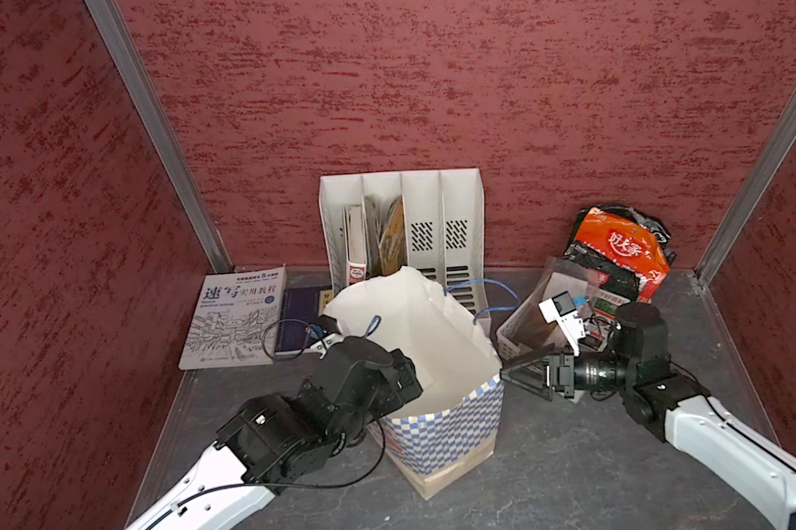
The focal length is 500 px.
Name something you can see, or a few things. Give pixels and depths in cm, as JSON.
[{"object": "white sketch book", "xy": [236, 317], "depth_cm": 111.7}]
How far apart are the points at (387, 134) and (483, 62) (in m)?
0.226
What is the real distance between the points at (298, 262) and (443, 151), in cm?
47.7
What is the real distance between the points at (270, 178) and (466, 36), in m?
0.499
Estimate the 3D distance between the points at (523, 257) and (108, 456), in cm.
94.7
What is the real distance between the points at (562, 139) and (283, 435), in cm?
80.5
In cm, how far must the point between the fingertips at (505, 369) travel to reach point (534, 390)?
7.8
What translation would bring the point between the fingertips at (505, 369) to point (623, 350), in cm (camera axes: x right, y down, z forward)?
14.8, -3.3, -8.0
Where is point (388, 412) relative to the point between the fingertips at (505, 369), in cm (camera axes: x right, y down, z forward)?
-16.0, 4.0, -13.0
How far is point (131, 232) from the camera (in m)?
0.906
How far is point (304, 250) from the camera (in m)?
1.232
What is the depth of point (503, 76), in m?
0.900
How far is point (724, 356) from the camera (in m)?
1.112
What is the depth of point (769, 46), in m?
0.868
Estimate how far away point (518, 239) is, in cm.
120.0
